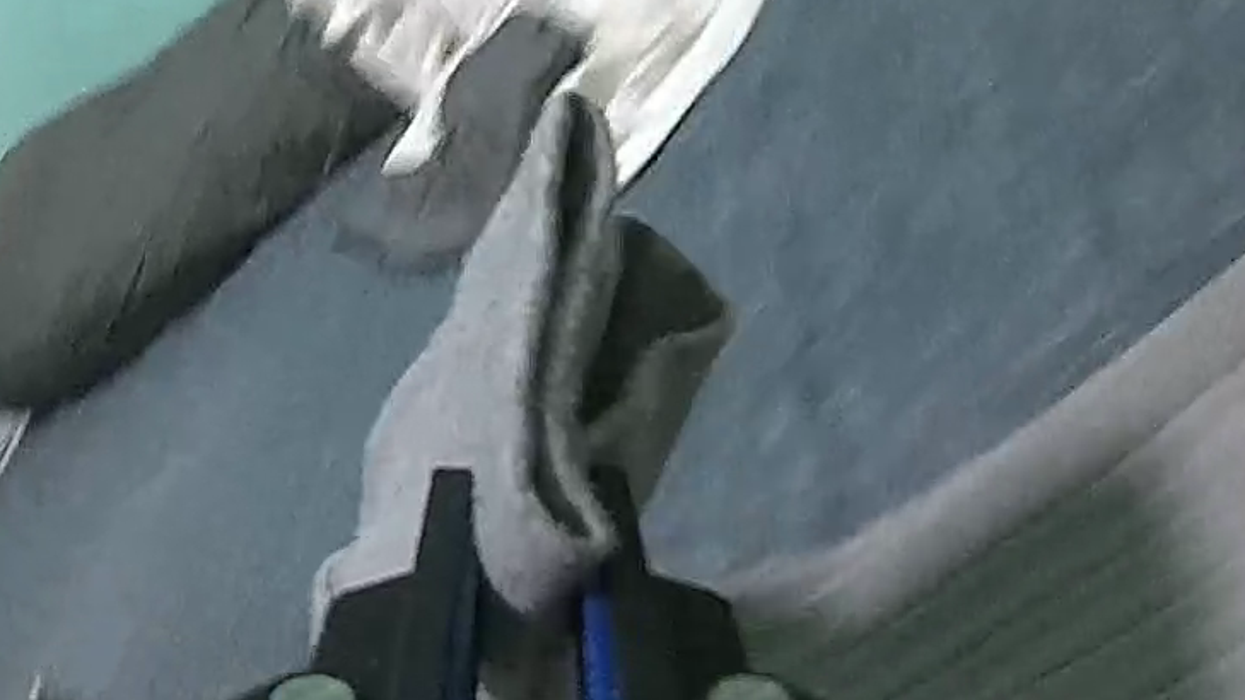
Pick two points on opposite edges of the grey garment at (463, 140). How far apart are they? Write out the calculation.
Actual size ~ 19.9 cm
Edges: (374, 259), (551, 24)
Size in the image = sqrt((551 - 374)**2 + (259 - 24)**2) = 294 px
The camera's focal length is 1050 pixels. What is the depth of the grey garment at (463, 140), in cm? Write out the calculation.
Depth = focal length * actual size / size in the image = 1050 * 19.9 / 294 = 71.1 cm
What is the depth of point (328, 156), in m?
0.952
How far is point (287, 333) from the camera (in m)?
0.775
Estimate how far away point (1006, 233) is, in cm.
32.1
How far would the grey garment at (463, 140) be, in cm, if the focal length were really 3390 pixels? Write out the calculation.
Depth = focal length * actual size / size in the image = 3390 * 19.9 / 294 = 229.5 cm
